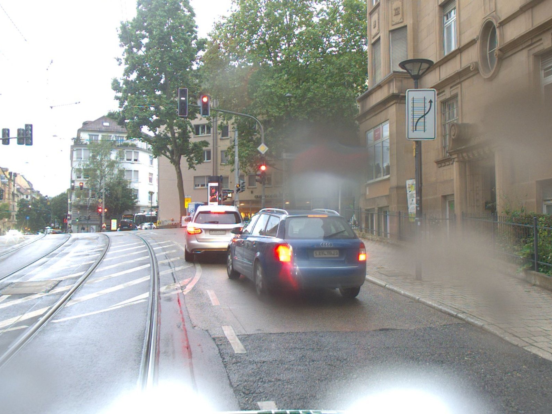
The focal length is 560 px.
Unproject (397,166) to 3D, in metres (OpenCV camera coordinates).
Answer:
(4.61, -1.46, 21.08)

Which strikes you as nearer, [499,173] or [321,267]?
[321,267]

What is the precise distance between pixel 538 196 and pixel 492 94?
368 cm

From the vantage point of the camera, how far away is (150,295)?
9363 millimetres

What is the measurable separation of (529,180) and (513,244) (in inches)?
143

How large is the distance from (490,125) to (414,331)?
9.87 meters

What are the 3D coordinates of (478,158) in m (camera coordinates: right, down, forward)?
(6.28, -1.43, 17.27)

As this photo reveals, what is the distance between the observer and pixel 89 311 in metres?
8.19

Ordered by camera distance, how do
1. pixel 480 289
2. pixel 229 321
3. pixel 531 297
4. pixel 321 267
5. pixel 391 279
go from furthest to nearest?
pixel 391 279, pixel 480 289, pixel 531 297, pixel 321 267, pixel 229 321

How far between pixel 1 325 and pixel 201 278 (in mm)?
5048

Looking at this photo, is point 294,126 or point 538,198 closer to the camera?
point 538,198

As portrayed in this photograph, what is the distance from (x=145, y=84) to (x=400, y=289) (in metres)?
48.1

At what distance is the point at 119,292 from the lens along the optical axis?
9.86 meters

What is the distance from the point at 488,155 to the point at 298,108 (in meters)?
37.9

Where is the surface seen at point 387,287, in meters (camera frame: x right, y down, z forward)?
(2.17, 1.49, 10.84)

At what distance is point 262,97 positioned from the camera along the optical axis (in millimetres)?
46455

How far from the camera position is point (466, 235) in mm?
17211

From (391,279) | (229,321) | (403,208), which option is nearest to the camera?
(229,321)

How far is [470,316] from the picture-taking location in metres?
7.76

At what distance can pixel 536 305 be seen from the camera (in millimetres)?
8543

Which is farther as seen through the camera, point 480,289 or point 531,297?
point 480,289

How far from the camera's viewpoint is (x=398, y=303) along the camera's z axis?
8872 millimetres

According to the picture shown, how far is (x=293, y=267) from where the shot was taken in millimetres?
8490
